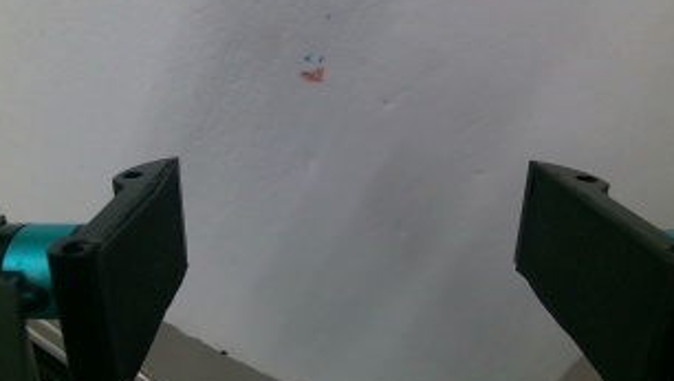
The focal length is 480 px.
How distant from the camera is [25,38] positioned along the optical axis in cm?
18.9

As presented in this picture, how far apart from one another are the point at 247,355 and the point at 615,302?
0.165 meters

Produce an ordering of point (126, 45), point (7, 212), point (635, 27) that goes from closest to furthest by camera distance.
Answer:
point (635, 27)
point (126, 45)
point (7, 212)

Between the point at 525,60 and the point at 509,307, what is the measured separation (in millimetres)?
90

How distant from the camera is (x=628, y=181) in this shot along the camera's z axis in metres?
0.167

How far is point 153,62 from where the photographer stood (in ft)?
0.600

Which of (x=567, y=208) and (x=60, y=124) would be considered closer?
(x=567, y=208)

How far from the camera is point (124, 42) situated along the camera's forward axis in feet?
0.600

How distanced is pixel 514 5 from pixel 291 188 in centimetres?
10.1

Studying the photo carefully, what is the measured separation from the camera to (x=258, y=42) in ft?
0.572

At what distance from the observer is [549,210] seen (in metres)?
0.101

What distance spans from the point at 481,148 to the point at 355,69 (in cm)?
5.3

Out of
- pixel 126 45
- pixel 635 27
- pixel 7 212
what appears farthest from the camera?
pixel 7 212

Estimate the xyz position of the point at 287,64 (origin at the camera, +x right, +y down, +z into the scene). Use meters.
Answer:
(-0.019, -0.047, 0.175)

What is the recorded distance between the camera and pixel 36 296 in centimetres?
7.2

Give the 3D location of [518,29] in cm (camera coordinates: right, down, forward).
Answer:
(6.0, -5.4, 16.0)

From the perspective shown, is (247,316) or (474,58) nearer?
(474,58)

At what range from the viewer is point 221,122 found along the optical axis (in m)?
0.185

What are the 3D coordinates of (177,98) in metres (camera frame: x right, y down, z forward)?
(-0.064, -0.037, 0.185)

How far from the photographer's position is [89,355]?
0.068m

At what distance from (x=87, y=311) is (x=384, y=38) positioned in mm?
134

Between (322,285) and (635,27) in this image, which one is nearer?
(635,27)
